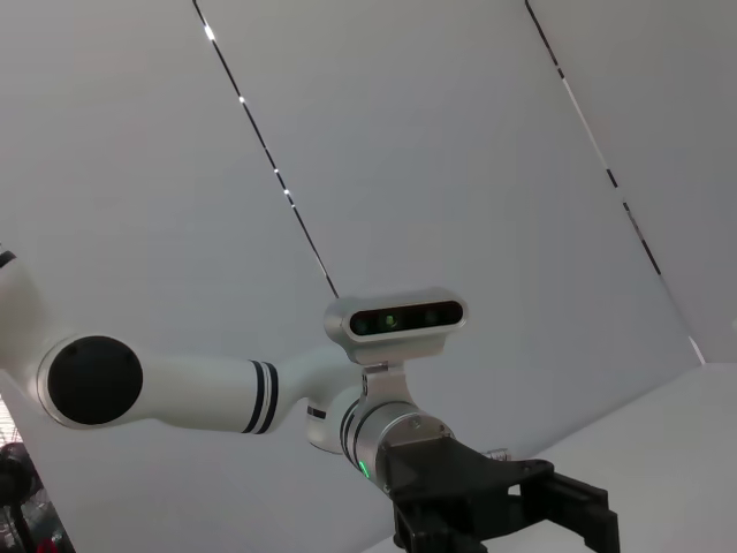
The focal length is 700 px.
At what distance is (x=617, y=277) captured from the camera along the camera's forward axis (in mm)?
968

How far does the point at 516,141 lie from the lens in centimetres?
96.9

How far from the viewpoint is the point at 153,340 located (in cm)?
86.8

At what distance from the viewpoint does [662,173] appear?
2.873ft

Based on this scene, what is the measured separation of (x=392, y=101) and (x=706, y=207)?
41.7 cm

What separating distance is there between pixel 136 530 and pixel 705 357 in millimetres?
764

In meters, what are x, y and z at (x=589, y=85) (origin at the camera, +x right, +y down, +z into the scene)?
(0.284, -0.257, 0.939)

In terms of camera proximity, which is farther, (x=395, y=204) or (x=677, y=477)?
(x=395, y=204)

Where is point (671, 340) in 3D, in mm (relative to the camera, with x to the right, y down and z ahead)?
(406, 86, 965)

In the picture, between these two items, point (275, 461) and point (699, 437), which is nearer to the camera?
point (699, 437)

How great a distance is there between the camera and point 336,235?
0.923 m

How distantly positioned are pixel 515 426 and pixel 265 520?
13.60 inches

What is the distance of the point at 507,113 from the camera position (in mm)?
971

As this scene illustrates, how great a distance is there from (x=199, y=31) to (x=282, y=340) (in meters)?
0.414

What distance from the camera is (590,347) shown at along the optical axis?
3.134 ft

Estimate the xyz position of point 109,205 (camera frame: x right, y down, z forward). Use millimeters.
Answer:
(-330, -90, 871)

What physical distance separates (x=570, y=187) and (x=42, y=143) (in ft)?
2.261

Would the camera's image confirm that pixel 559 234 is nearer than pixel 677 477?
No

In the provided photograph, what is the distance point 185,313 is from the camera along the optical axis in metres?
0.878

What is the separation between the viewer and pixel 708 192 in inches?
32.15

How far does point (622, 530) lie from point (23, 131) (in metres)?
0.794
